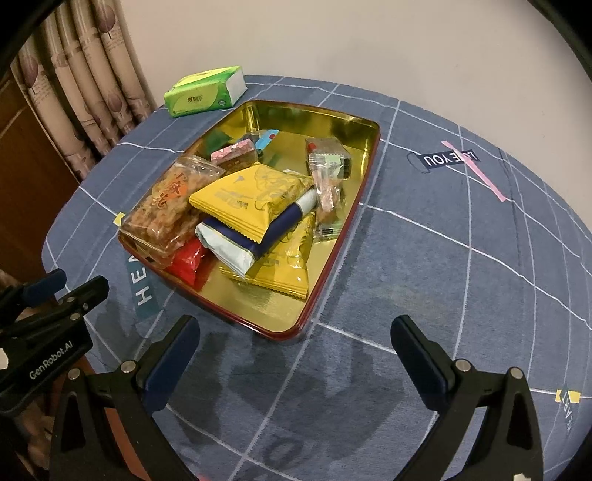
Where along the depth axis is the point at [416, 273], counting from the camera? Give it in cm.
18.0 cm

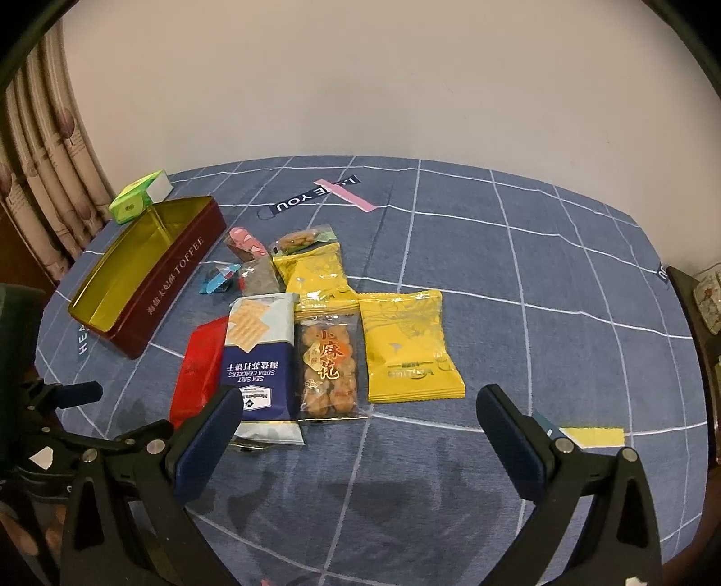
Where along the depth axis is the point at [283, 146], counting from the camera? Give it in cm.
47.5 cm

